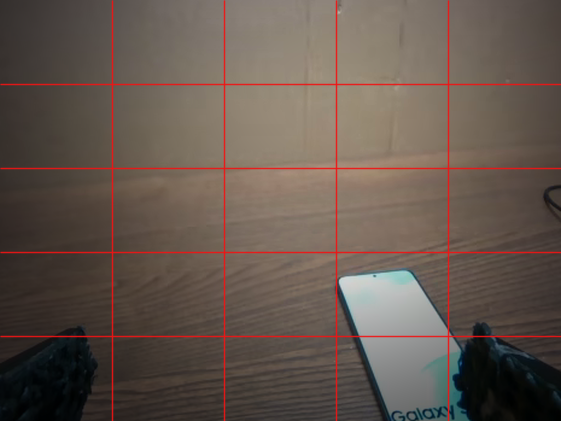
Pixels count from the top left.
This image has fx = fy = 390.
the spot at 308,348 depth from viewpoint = 310 millimetres
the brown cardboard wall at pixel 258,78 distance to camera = 573 millimetres
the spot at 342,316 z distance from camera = 340 millimetres
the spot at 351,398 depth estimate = 270 millimetres
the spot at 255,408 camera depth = 266 millimetres
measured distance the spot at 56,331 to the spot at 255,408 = 188 millimetres
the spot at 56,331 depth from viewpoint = 332 millimetres
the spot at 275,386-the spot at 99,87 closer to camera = the spot at 275,386
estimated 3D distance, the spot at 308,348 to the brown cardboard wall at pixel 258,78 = 403 millimetres
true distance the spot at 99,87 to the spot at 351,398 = 501 millimetres
